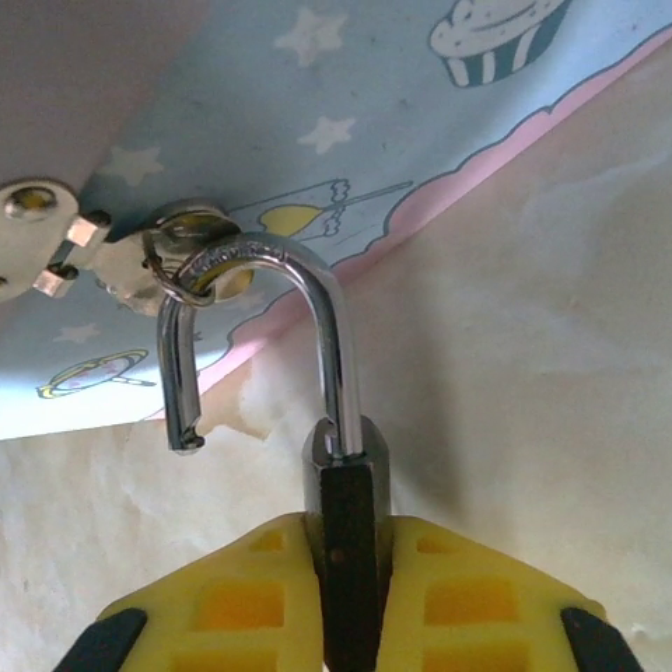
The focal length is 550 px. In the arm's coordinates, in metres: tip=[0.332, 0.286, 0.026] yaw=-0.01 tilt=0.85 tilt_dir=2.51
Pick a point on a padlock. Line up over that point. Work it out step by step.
Padlock: pixel (350, 483)
Where the gripper would land: (395, 527)
Offset right in the picture: about 0.014 m, after correcting for the viewing angle (in raw pixels, the point is left of the landing spot)
Offset up in the picture: about 0.016 m
Picture right, in the arm's axes = (cos(yaw), sin(yaw)) = (cos(-0.01), sin(-0.01)) = (1.000, -0.010)
Picture up, in the arm's axes = (-sin(yaw), cos(yaw)) = (0.010, 1.000)
Move = offset right * picture right + offset up * picture up = 0.014 * (1.000, -0.010) + 0.016 * (0.010, 1.000) = (0.014, 0.016) m
Target = tip + move = (0.332, 0.286) + (0.014, 0.016) = (0.346, 0.302) m
Distance to move = sqrt(0.014^2 + 0.016^2) = 0.021 m
Already lined up (within 0.02 m)? 0.021 >= 0.02, so no
